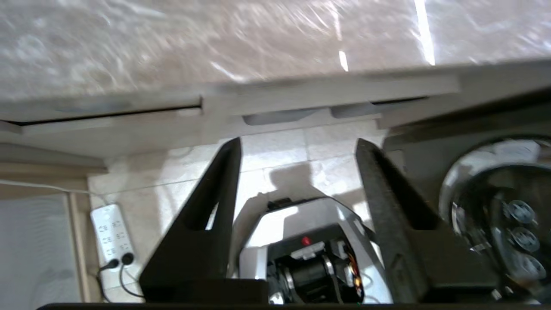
The power strip at (x=109, y=227), length end to end?
Answer:
~7.8 in
